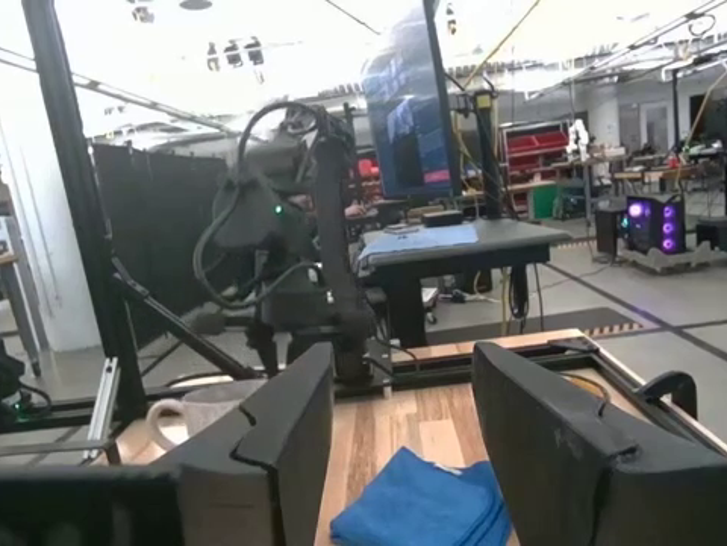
Question: Work out how far the surface at x=571, y=143 is from the camera's viewpoint.
Answer: 5.5 meters

Question: How far off is the surface at x=662, y=294 from the surface at x=571, y=143?
Answer: 2.3 meters

Question: Determine whether the surface at x=446, y=96 or the surface at x=37, y=167 is closer to the camera.
Answer: the surface at x=446, y=96

Question: Which is farther away in this picture, the surface at x=137, y=67 or the surface at x=561, y=178?
Answer: the surface at x=561, y=178

Question: Depth-wise, which is further back, the surface at x=662, y=294 or the surface at x=450, y=41?
Answer: the surface at x=450, y=41

Question: In the actual world, the surface at x=137, y=67 is how far from the surface at x=446, y=96?
Answer: 4.4 meters

Question: How far is the surface at x=37, y=167 to the surface at x=561, y=178?
Answer: 5.2 meters

